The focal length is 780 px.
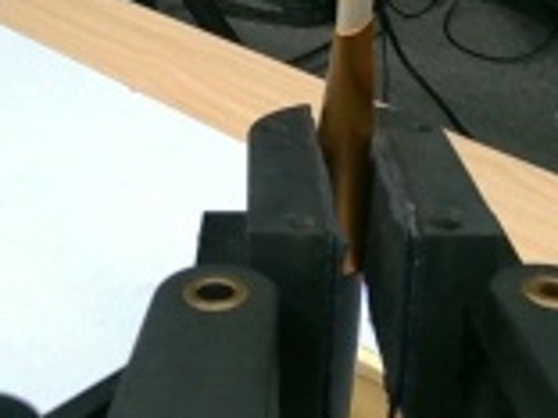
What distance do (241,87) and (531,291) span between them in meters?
0.47

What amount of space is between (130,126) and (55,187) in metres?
0.06

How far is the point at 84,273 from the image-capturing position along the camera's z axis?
383 mm

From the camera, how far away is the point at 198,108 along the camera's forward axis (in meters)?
0.51

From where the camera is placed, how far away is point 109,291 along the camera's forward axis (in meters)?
0.38

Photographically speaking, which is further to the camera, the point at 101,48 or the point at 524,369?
the point at 101,48

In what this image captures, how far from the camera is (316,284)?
7.7 centimetres

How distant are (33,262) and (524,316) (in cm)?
35.1

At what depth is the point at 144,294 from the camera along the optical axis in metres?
0.37

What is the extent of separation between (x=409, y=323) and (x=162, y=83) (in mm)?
472

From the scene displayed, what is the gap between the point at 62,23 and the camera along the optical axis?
0.59 meters

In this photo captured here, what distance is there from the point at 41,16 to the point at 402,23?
1264 millimetres

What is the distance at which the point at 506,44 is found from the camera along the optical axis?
1.68 metres

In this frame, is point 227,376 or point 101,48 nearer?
point 227,376

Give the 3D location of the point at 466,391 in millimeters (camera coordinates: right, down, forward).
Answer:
(19, 18, 80)

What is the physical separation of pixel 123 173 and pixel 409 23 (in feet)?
4.66

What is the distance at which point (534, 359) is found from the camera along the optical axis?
0.204 ft

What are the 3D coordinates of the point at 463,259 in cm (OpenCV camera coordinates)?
(1.8, 0.5, 7.6)

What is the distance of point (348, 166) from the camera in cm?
9.7

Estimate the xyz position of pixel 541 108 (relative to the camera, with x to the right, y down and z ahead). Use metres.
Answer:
(0.515, -0.198, 1.516)
